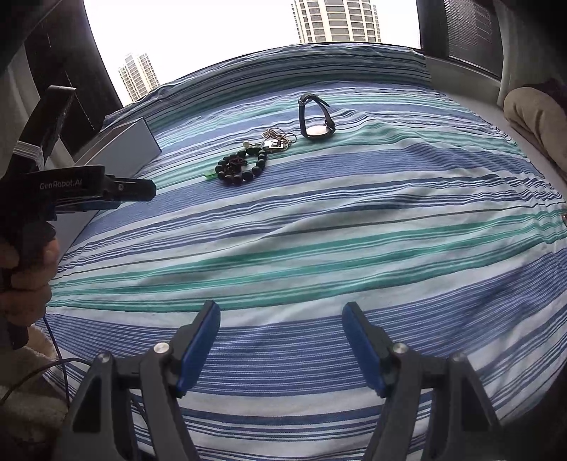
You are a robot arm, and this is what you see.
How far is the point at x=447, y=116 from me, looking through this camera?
roughly 30.1 cm
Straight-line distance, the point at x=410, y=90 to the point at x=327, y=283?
roughly 62.2 cm
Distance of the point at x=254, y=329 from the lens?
roughly 14.9 cm
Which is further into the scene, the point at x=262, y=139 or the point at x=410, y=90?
the point at x=410, y=90
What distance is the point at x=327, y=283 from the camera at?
roughly 15.9 cm
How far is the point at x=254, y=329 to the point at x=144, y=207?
roughly 26.2 cm
